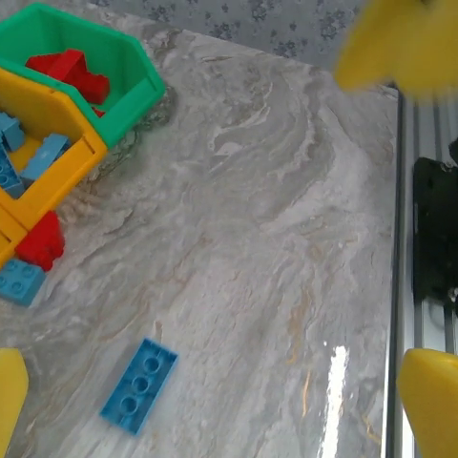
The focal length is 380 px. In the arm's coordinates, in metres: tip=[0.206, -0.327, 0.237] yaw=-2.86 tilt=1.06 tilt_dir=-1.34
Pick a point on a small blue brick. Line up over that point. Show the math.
Small blue brick: at (17, 281)
Spot straight below the gripper: (185, 449)
Offset right in the image ≈ -0.144 m
Offset up in the image ≈ 0.115 m
Image right, in the arm's axes = (cos(yaw), sin(yaw)) = (cos(-2.86), sin(-2.86)) = (-0.961, -0.278)
Image up, in the arm's axes = (-sin(yaw), cos(yaw)) = (0.278, -0.961)
Move = offset right · image right + offset up · image up = -0.144 · (-0.961, -0.278) + 0.115 · (0.278, -0.961) = (0.170, -0.070) m
Target = tip + move = (0.206, -0.327) + (0.170, -0.070) = (0.376, -0.397) m
Length of the move = √(0.170² + (-0.070)²) = 0.184 m
Lined up before moving (within 0.02 m)? 0.184 ≥ 0.02, so no
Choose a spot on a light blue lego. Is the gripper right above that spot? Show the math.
Light blue lego: at (55, 143)
Spot straight below the gripper: (185, 449)
Offset right in the image ≈ -0.143 m
Offset up in the image ≈ 0.263 m
Image right, in the arm's axes = (cos(yaw), sin(yaw)) = (cos(-2.86), sin(-2.86)) = (-0.961, -0.278)
Image up, in the arm's axes = (-sin(yaw), cos(yaw)) = (0.278, -0.961)
Move = offset right · image right + offset up · image up = -0.143 · (-0.961, -0.278) + 0.263 · (0.278, -0.961) = (0.211, -0.213) m
Target = tip + move = (0.206, -0.327) + (0.211, -0.213) = (0.417, -0.540) m
Length of the move = √(0.211² + (-0.213)²) = 0.300 m
Lined up (within 0.02 m)? 0.300 ≥ 0.02, so no
